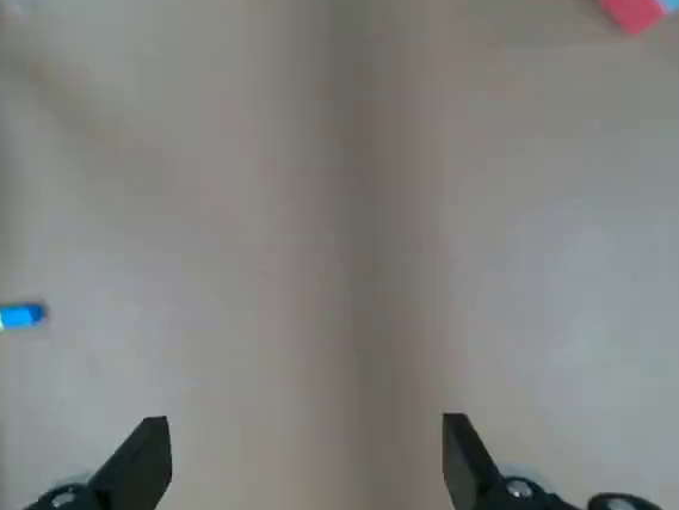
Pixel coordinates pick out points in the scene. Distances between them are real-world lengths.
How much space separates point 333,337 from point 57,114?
0.439 m

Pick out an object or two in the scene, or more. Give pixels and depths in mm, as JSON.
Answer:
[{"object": "joined cubes", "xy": [6, 315], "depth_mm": 569}]

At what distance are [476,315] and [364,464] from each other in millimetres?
227

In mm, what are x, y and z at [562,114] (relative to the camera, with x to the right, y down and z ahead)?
(253, -160, 522)

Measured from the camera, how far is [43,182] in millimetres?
573

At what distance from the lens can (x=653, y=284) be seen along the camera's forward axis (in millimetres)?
528

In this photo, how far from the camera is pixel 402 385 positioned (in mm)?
557

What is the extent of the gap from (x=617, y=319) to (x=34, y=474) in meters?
0.757

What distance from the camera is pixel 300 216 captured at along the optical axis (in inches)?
21.87

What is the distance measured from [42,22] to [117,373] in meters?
0.447

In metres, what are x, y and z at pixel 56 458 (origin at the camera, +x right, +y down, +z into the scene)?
(-0.371, 0.266, 0.598)

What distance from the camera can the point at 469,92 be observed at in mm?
531

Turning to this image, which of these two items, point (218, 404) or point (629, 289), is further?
point (218, 404)

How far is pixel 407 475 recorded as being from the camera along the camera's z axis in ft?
1.835

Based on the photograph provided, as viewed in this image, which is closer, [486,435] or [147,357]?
[486,435]

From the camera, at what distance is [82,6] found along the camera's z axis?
0.556 metres

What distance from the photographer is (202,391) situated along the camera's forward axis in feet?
1.930

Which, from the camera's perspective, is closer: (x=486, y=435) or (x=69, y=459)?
(x=486, y=435)
